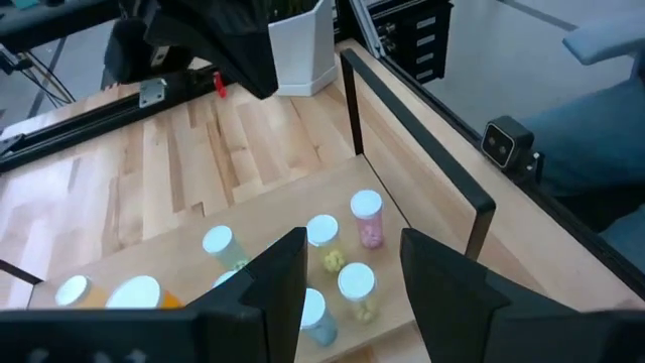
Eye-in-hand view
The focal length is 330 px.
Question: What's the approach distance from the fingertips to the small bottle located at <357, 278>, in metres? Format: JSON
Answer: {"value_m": 0.10}

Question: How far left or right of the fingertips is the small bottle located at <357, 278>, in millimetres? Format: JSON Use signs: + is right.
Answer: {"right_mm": 12}

